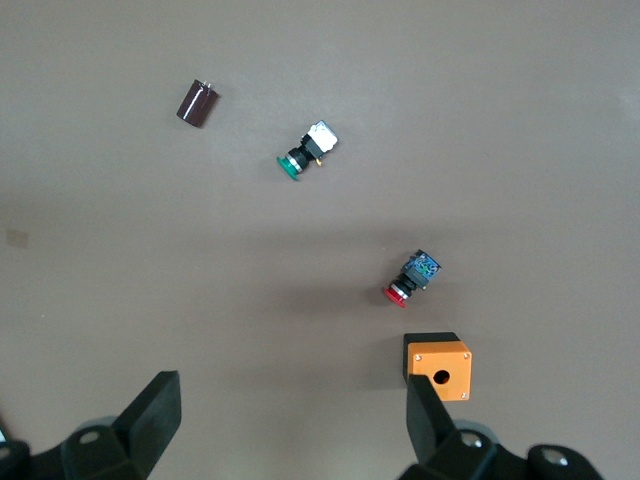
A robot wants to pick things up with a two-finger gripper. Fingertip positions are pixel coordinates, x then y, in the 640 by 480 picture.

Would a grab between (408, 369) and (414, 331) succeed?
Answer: Yes

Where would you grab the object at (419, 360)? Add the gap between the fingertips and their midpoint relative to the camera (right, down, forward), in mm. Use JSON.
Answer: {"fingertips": [[427, 377], [461, 334]], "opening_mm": 78, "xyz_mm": [169, 160, 536]}

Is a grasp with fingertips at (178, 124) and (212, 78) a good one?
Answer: Yes

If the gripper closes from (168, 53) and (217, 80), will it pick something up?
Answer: No

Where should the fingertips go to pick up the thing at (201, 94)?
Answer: [[182, 94], [216, 116]]

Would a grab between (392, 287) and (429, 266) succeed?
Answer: No

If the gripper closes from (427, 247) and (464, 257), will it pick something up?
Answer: No

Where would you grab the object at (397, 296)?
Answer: [[405, 241], [425, 297]]

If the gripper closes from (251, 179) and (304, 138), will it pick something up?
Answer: No

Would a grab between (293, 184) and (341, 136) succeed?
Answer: Yes

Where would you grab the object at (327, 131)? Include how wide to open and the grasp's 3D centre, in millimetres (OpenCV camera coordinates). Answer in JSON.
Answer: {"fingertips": [[294, 135], [325, 170]], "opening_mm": 60, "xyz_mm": [-16, -116, 506]}

